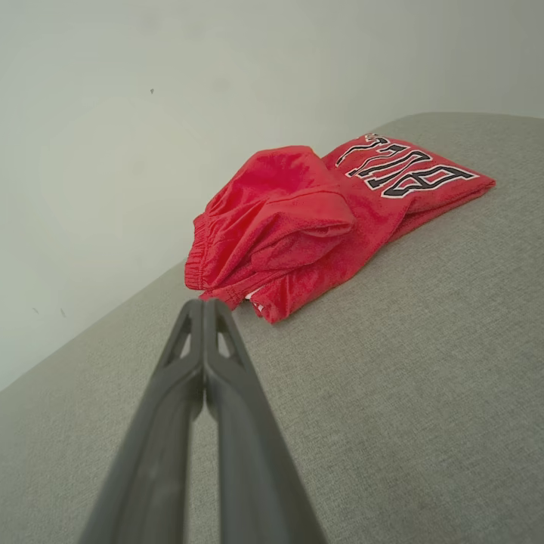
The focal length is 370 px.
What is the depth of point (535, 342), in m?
0.183
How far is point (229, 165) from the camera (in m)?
0.617
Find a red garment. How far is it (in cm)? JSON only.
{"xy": [281, 246], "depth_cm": 27.9}
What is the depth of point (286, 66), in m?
0.562
